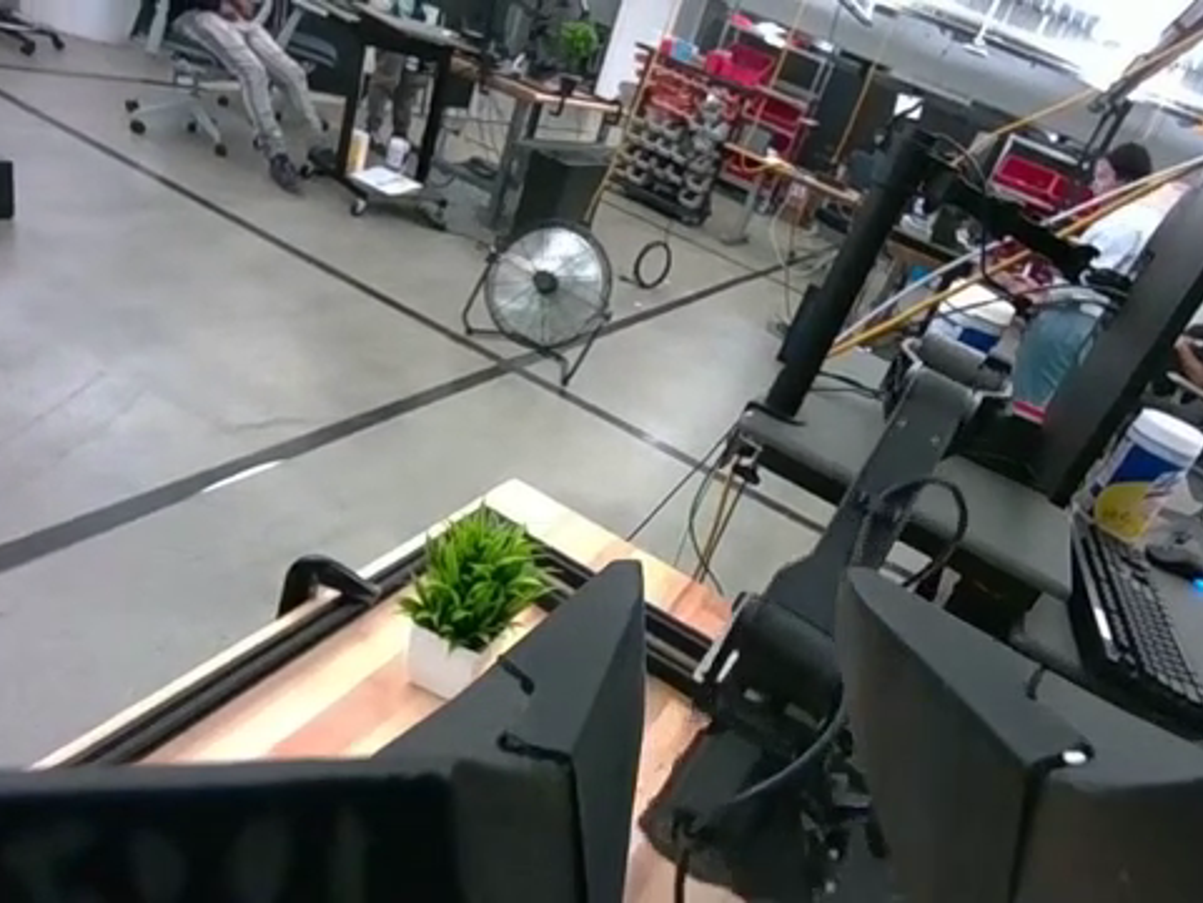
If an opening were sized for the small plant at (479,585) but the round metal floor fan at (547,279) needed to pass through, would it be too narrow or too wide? too narrow
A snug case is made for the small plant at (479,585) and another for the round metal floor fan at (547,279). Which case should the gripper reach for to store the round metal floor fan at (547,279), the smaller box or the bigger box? the bigger box
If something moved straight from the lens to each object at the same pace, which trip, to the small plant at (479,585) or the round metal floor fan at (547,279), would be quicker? the small plant
